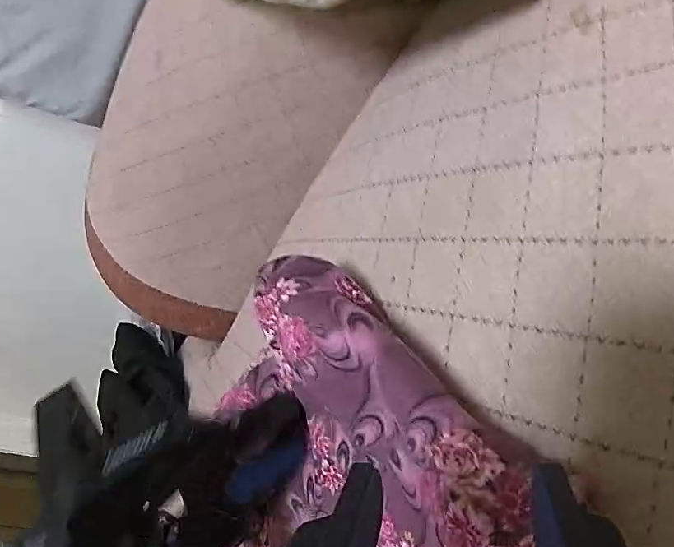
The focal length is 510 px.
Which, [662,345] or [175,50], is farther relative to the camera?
[175,50]

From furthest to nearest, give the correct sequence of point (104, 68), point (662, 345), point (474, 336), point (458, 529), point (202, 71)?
point (104, 68)
point (202, 71)
point (474, 336)
point (458, 529)
point (662, 345)

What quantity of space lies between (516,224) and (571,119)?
0.158 feet

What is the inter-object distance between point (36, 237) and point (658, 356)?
951mm

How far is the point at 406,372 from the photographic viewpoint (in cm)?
20.5

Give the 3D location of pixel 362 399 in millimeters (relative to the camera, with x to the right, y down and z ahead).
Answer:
(11, 55, 219)

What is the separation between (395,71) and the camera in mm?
348

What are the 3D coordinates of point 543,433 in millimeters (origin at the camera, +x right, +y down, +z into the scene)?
(67, 52, 149)

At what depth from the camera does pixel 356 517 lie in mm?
90

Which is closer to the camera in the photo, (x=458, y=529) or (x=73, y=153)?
(x=458, y=529)

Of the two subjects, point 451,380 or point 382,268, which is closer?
point 451,380

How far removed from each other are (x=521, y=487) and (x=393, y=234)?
15.7 cm

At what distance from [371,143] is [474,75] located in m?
0.104

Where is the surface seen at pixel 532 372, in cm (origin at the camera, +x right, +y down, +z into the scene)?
(6.7, 3.3, 16.1)

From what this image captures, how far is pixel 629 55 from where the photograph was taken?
15.5cm

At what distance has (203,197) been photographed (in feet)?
1.540

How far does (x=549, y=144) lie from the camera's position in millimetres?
183

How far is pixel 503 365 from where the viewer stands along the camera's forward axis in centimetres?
17.4

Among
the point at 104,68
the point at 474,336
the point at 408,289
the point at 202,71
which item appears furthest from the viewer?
the point at 104,68

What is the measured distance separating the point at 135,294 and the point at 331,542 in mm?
543

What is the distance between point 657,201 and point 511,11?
155 millimetres

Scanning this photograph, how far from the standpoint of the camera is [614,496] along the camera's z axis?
0.392 feet

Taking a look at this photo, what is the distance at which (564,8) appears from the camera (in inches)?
7.68
